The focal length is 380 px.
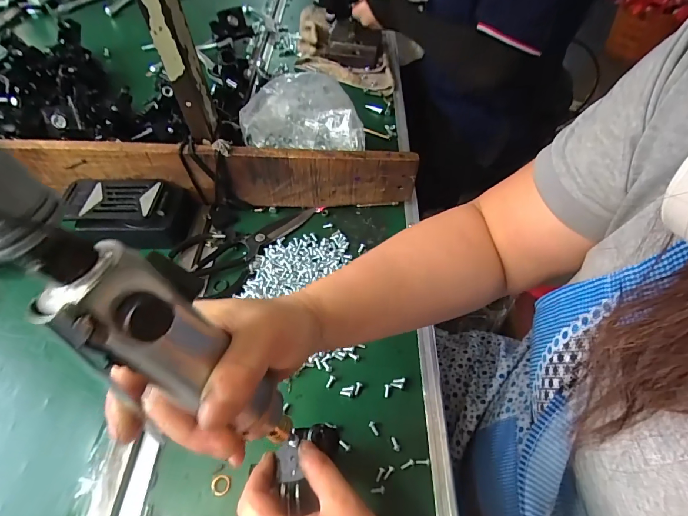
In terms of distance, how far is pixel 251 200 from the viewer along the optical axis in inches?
20.31

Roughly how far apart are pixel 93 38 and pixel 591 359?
1315 mm

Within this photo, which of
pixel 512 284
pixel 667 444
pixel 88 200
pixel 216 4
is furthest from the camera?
pixel 216 4

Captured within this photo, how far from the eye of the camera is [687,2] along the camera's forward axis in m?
1.753

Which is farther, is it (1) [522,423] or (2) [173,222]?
(2) [173,222]

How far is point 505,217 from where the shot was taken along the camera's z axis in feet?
0.972

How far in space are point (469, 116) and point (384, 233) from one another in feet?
1.420

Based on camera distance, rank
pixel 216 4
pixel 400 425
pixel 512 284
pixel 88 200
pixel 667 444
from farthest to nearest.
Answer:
pixel 216 4 > pixel 88 200 > pixel 400 425 > pixel 512 284 > pixel 667 444

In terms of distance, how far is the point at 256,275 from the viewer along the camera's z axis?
0.460 meters

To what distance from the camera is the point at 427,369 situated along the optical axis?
0.382m

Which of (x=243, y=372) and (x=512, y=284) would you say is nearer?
(x=243, y=372)

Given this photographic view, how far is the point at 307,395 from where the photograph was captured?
369 mm

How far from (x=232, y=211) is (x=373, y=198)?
0.643ft

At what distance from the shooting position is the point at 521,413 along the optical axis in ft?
1.146

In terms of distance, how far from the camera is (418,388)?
370 mm

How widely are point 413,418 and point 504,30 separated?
602 millimetres

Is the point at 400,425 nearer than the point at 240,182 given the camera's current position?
Yes

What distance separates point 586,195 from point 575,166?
0.019 m

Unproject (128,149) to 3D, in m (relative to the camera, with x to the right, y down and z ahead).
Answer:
(-0.259, -0.130, 0.458)

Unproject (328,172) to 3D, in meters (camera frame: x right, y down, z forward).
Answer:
(-0.019, -0.107, 0.468)

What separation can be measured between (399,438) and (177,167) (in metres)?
0.401

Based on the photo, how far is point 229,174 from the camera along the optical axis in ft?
1.571

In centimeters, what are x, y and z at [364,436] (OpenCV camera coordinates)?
(1.9, 16.4, 34.8)
